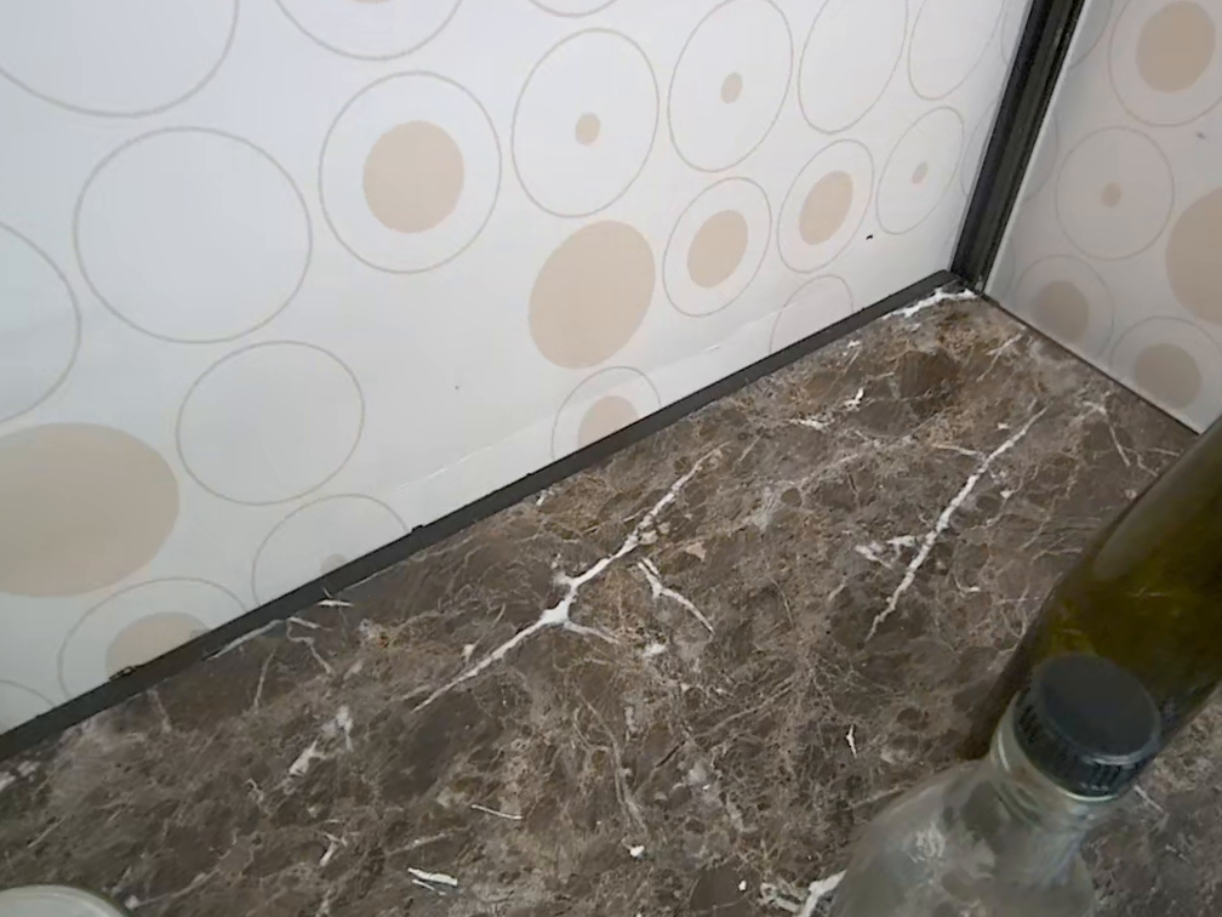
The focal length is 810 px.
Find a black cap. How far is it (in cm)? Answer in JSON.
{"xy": [1088, 727], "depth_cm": 17.6}
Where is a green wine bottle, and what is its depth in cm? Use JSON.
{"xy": [1168, 590], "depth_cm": 31.8}
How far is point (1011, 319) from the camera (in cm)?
73.6
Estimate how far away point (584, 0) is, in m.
0.446
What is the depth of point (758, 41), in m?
0.533
